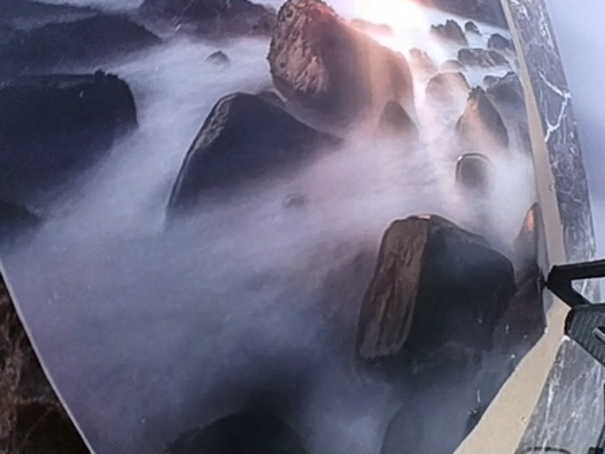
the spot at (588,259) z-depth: 40cm
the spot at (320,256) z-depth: 13cm
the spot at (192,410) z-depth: 10cm
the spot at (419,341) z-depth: 16cm
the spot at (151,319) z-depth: 9cm
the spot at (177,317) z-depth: 10cm
